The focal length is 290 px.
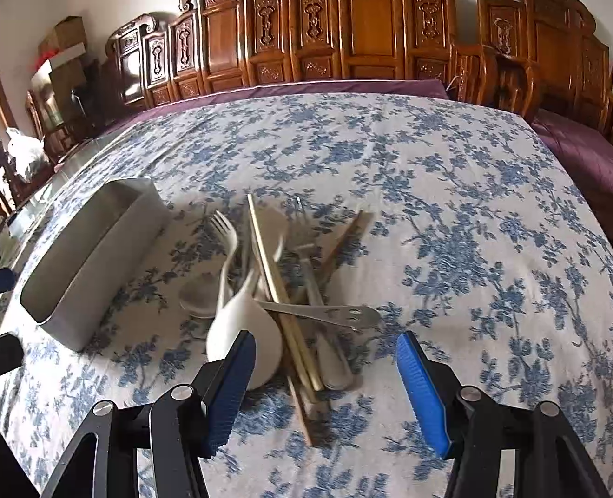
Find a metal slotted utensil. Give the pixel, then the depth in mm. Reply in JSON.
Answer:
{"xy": [342, 315], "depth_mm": 201}

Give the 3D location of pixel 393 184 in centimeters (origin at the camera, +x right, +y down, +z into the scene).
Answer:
(9.6, -7.3, 30.4)

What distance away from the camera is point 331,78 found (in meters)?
1.092

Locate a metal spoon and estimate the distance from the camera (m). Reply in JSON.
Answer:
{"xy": [198, 299], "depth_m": 0.232}

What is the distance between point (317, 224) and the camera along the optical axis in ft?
0.900

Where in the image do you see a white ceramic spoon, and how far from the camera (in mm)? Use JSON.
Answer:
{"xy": [267, 344], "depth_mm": 175}

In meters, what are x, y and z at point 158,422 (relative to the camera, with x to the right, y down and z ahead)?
(-0.042, 0.046, 0.060)

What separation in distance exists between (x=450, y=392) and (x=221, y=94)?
1.421m

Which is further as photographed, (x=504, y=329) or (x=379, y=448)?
(x=504, y=329)

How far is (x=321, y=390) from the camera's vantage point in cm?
16.7

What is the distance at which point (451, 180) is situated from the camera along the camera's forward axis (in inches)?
11.76

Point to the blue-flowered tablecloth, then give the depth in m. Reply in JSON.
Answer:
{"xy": [467, 232], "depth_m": 0.241}

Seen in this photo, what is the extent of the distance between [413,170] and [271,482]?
0.339 meters

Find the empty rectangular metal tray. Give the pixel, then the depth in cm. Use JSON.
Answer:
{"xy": [95, 278], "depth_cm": 22.2}

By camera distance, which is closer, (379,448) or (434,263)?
(379,448)

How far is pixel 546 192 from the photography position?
0.885ft

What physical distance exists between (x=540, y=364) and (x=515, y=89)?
0.803m

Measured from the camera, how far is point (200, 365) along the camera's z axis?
190mm

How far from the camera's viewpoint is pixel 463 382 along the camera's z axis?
5.99 inches

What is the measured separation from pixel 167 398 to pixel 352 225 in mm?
225

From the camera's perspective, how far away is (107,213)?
0.333m

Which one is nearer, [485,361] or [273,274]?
[485,361]

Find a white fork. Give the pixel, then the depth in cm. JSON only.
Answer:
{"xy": [226, 241], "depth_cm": 27.4}
